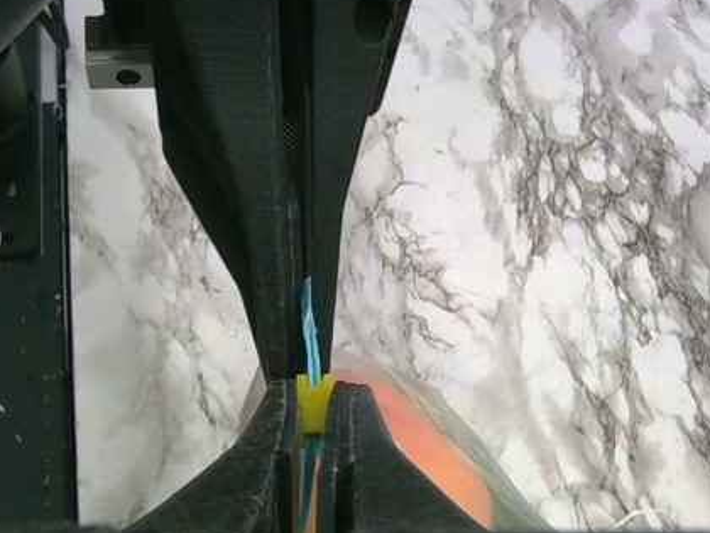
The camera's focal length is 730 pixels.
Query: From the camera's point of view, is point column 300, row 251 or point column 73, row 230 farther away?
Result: Point column 73, row 230.
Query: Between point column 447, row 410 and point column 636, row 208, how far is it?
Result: Approx. 8.6in.
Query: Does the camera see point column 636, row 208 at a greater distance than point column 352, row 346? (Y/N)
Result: Y.
